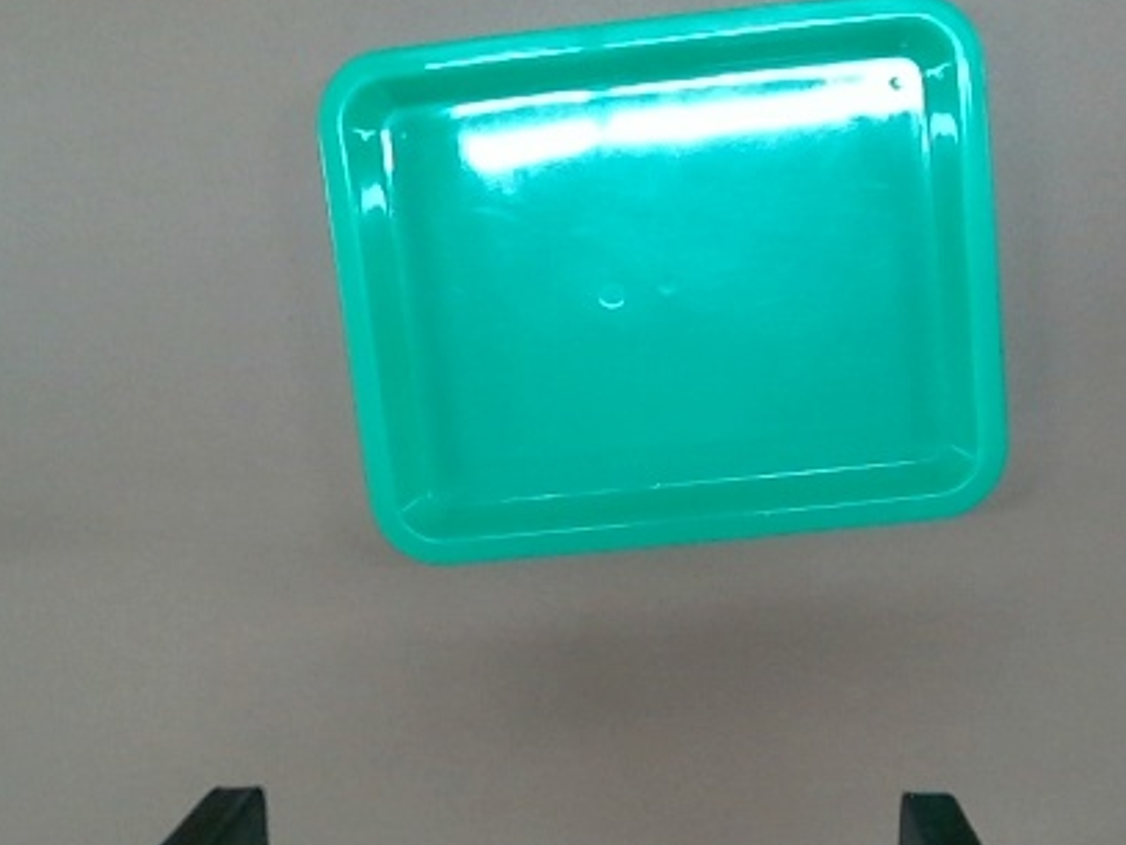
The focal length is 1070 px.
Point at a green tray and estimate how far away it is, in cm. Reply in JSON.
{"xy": [666, 263], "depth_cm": 56.9}
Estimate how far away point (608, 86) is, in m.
0.557
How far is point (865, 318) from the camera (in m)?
0.570
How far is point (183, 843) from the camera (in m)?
0.131
